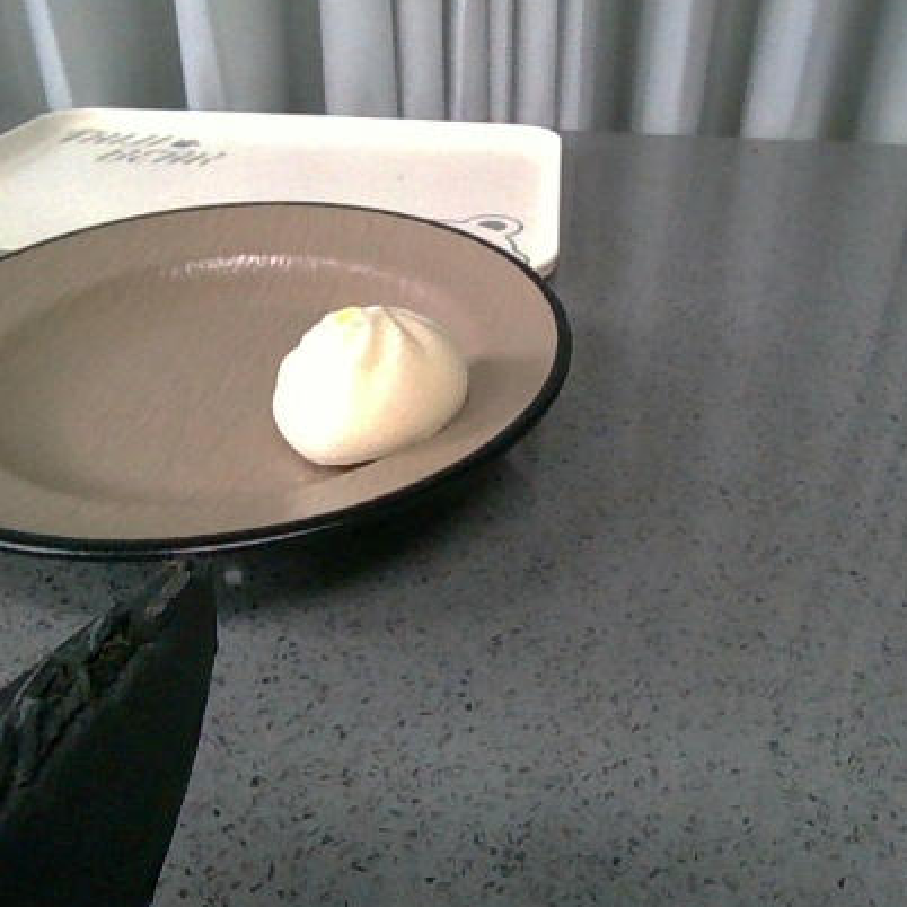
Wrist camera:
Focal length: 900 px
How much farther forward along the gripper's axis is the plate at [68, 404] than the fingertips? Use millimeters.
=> 181 millimeters
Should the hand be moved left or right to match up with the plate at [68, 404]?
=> Left
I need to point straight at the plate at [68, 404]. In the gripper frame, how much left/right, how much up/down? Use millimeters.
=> 150 millimeters left, 87 millimeters down
